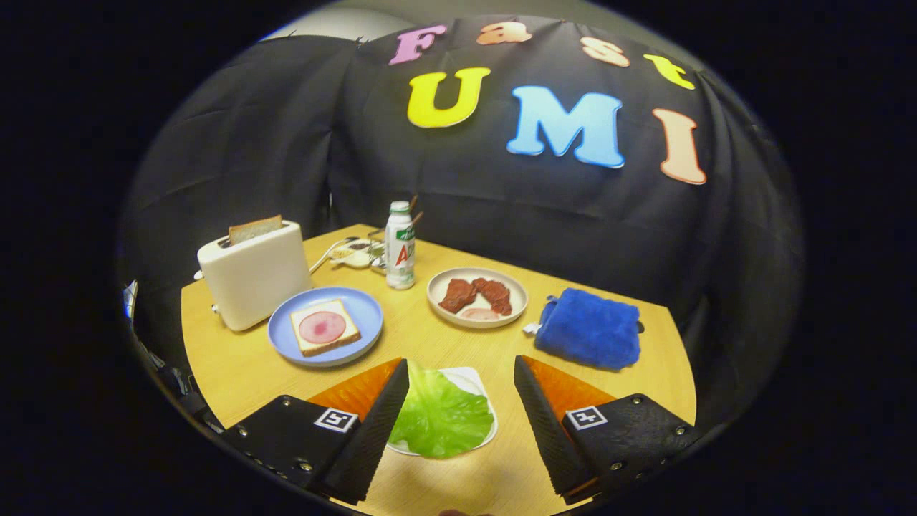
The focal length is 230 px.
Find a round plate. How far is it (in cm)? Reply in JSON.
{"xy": [469, 273], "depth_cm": 58.2}
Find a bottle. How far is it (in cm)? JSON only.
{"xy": [399, 228], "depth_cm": 44.7}
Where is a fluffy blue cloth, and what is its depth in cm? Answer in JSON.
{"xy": [587, 332], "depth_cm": 33.0}
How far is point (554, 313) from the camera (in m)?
0.367
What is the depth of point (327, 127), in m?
0.797
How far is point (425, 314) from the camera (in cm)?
44.1
